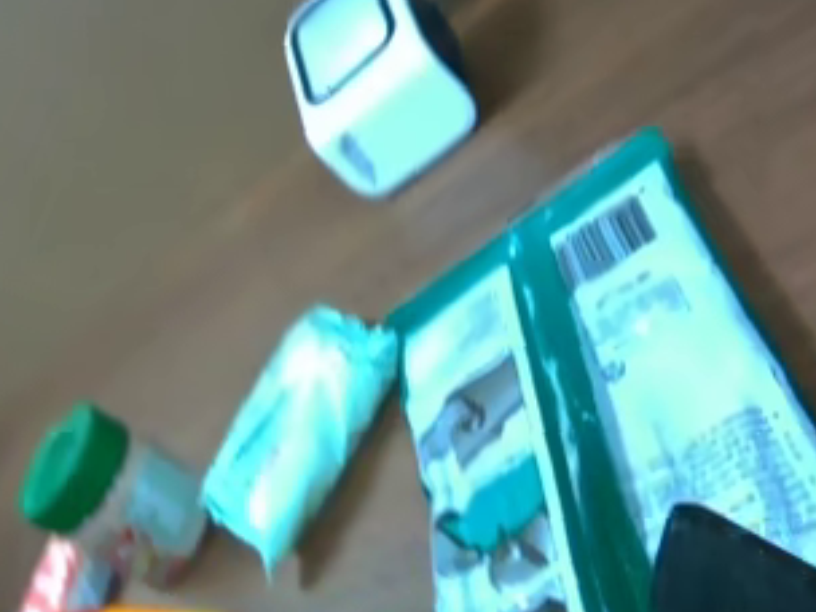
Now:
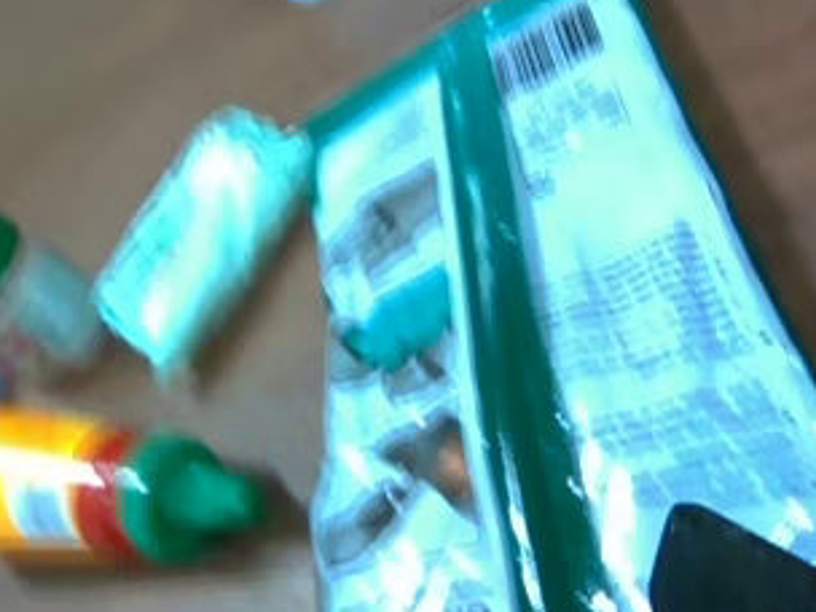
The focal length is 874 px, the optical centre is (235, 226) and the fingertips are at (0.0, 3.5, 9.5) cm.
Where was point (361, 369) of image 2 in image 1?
[463, 555]
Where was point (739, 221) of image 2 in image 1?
[803, 397]
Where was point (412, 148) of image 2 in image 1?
[490, 338]
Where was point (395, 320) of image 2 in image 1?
[492, 505]
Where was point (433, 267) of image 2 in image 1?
[521, 451]
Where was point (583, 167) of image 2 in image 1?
[652, 351]
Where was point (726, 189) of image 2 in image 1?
[786, 367]
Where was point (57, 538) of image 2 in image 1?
out of view
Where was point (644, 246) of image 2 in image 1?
[717, 425]
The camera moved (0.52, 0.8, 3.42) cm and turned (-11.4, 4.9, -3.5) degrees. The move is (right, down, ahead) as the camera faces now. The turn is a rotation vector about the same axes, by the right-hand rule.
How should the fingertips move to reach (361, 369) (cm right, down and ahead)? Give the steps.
Same point in image 1: (463, 555)
Lens distortion: small
Without the rotation = (463, 555) rotated by (11.4, -4.9, 3.5) degrees = (361, 374)
Parallax in y = 374 − 369 = 5 px, too small to triangulate
Estimated depth ≈ 26.3 cm
Right of the camera = (x − centre x) × depth ÷ focal length = (361 − 235) × 26.3 ÷ 874 = 3.8 cm
Down from the camera = (y − centre y) × depth ÷ focal length = (369 − 226) × 26.3 ÷ 874 = 4.3 cm
From the fingertips = (right, down, depth) − fingertips = (3.8, 4.3, 26.3) − (0.0, 3.5, 9.5) = (3.8, 0.8, 16.8) cm
If I closed now, would that point be between the fingertips? no
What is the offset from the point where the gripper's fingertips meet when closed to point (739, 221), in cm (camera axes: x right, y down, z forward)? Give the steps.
Same point in image 1: (803, 397)
Lens distortion: small
Without the rotation = (803, 397) rotated by (11.4, -4.9, 3.5) degrees = (686, 247)
Parallax in x = 686 − 739 = -53 px
Pixels from centre = 686 − 235 = 451 px
Depth = (focal length × move right − pixels from centre × move ahead) ÷ parallax = (874 × 0.52 − 451 × 3.42) ÷ (-53) = (454.48 − 1542.42) ÷ (-53) = -1087.94 ÷ (-53) = 20.5 cm
Right of the camera = (x − centre x) × depth ÷ focal length = (739 − 235) × 20.5 ÷ 874 = 11.8 cm
Down from the camera = (y − centre y) × depth ÷ focal length = (221 − 226) × 20.5 ÷ 874 = -0.1 cm
From the fingertips = (right, down, depth) − fingertips = (11.8, -0.1, 20.5) − (0.0, 3.5, 9.5) = (11.8, -3.6, 11.0) cm
If I closed now, would that point be between the fingertips? no
